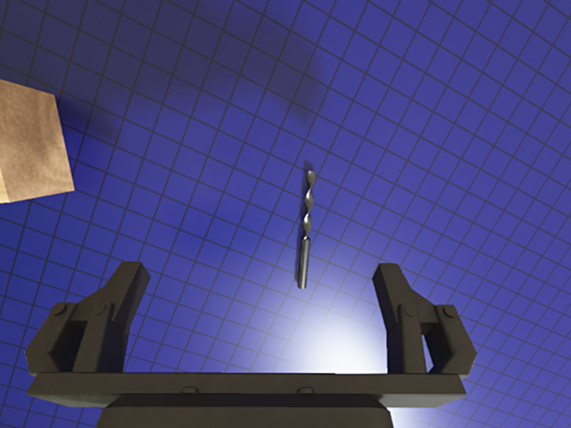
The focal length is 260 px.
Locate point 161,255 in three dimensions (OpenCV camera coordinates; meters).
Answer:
(-0.082, 0.028, 0.170)

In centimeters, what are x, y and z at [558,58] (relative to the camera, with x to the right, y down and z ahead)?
(17.7, -10.1, 16.6)

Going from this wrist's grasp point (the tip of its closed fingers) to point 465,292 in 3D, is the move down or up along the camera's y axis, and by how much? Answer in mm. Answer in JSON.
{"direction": "down", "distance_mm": 35}

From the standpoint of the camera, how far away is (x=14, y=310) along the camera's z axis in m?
0.17

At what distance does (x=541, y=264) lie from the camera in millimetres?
200

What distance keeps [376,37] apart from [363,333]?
204 mm

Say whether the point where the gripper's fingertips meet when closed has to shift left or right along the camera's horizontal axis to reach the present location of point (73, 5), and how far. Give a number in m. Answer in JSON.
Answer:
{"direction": "left", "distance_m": 0.101}

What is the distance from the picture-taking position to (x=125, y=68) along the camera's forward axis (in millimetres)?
144

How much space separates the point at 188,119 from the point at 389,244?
15.7cm

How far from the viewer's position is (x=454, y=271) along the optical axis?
19.4cm

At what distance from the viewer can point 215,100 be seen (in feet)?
0.50

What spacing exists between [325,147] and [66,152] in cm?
15.6

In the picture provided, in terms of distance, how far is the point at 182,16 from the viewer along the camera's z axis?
0.464 ft

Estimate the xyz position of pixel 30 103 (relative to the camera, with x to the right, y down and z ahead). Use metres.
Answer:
(-0.128, -0.056, 0.129)

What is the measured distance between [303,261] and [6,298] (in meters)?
0.20

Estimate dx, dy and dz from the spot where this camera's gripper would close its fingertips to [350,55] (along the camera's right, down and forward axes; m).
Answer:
(0.050, -0.121, 0.036)

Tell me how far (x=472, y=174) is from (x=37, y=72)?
0.898 ft

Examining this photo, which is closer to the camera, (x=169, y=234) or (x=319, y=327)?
(x=169, y=234)

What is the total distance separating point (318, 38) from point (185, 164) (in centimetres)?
10.9

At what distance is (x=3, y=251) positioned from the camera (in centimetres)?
16.0

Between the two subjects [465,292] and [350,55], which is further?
[465,292]

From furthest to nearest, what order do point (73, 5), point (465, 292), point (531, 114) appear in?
point (465, 292), point (531, 114), point (73, 5)

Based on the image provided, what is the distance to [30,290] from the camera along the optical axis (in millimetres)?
167

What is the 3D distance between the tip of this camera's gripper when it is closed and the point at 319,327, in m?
0.10

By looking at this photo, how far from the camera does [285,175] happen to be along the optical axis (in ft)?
0.55

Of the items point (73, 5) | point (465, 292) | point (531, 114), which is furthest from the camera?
point (465, 292)
